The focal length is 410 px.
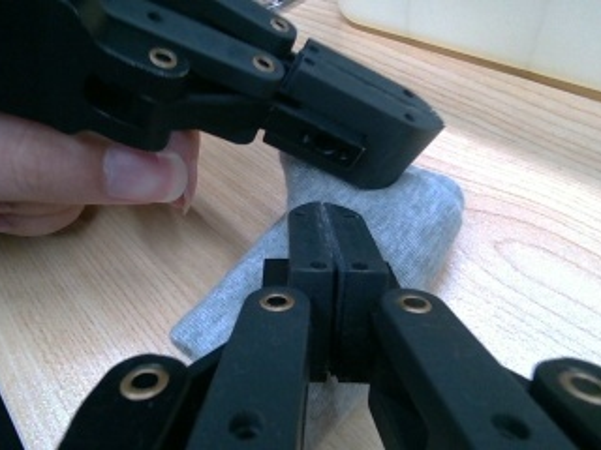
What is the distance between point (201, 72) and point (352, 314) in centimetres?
5.7

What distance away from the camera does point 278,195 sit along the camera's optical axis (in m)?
0.155

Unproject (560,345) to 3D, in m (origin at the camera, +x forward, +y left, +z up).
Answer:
(0.108, -0.068, -0.032)

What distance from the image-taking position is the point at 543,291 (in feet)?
0.385

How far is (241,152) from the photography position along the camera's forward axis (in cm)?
17.2

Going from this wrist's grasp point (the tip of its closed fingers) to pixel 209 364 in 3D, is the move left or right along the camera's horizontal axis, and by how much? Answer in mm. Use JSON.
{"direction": "left", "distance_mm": 19}

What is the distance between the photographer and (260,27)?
3.92 inches

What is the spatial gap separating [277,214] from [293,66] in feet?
0.212

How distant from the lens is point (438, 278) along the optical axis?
125 mm

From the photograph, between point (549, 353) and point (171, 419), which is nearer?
point (171, 419)

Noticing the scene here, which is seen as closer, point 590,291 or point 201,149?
point 590,291

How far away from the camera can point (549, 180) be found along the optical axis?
0.460 feet

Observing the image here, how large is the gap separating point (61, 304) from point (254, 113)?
102mm

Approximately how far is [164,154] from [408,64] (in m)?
0.140

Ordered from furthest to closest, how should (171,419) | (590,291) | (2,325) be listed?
(2,325)
(590,291)
(171,419)

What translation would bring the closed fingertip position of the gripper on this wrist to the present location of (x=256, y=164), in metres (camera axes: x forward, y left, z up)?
(0.054, 0.023, 0.031)

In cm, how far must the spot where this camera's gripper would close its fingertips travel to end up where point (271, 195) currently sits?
4.9

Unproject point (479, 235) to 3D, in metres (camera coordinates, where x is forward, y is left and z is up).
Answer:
(0.132, -0.057, -0.003)

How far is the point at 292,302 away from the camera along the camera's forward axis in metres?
0.069

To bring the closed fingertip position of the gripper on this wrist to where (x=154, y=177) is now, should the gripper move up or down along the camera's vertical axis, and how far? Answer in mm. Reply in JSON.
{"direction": "up", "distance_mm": 18}

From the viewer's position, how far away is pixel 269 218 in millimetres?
149

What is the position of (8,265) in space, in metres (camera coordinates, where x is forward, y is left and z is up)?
(0.153, 0.113, -0.016)

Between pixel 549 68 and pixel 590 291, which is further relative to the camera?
pixel 549 68

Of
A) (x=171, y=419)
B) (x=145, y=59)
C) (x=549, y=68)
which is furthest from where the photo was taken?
(x=549, y=68)

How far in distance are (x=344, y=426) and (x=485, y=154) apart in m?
0.110

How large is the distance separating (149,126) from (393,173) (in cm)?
5.4

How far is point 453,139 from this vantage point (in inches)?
6.24
